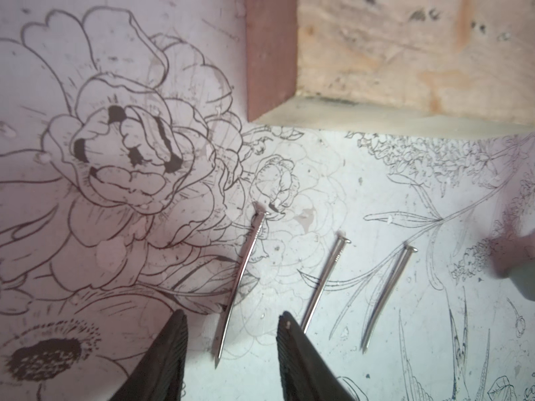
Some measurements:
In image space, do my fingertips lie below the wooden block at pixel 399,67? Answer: Yes.
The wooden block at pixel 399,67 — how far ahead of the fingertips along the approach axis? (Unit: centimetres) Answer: 4.3 centimetres.
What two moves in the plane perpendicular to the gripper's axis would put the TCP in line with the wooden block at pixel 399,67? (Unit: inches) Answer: Right by 2.7 inches, then up by 3.6 inches.
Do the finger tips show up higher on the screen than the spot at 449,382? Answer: Yes.
